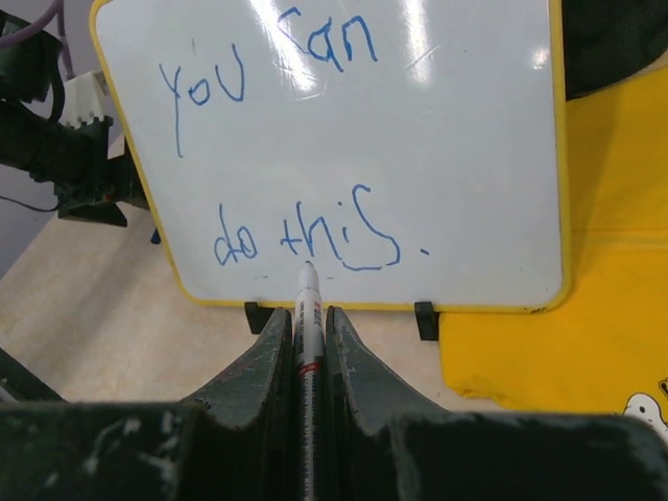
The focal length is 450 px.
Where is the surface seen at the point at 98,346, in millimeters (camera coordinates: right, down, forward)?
(-269, 109, 508)

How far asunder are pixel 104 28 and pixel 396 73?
251 millimetres

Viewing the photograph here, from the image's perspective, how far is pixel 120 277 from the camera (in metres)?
0.561

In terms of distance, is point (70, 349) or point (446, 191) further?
point (70, 349)

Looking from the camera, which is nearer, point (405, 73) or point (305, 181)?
point (405, 73)

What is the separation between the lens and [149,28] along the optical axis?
34.9 centimetres

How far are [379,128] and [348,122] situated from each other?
2.3 centimetres

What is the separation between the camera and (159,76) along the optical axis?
363 millimetres

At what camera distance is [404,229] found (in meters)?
0.327

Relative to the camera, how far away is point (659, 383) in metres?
0.254

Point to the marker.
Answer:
(306,287)

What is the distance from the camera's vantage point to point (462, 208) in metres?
0.305

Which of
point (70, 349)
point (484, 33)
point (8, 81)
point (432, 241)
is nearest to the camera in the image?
point (484, 33)

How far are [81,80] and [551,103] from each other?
455 mm

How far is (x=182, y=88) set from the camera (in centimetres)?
35.8

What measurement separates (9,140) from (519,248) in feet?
1.384

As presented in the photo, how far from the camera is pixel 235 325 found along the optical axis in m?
0.444

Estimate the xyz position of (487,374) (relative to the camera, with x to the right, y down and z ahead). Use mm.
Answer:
(102, 82, 300)
